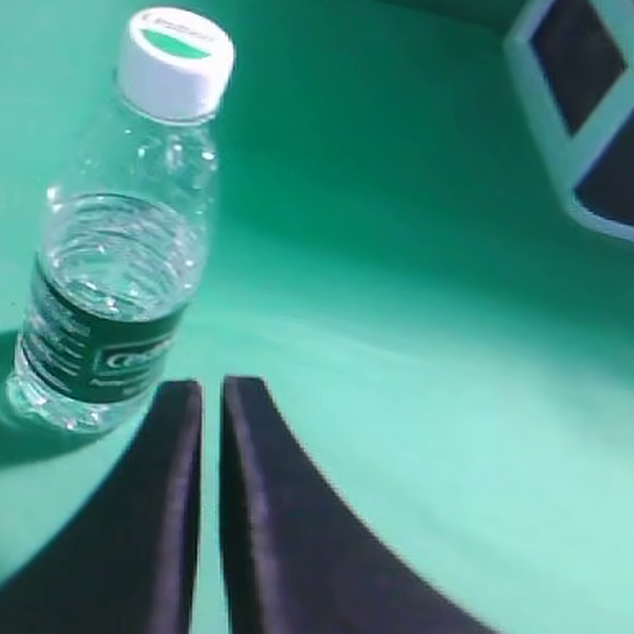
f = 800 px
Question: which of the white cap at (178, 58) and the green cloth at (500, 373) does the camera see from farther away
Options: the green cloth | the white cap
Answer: the green cloth

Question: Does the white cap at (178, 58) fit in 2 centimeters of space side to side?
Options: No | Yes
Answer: No

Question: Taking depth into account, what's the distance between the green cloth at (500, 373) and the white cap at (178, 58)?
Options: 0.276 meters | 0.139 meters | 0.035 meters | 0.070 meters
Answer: 0.276 meters

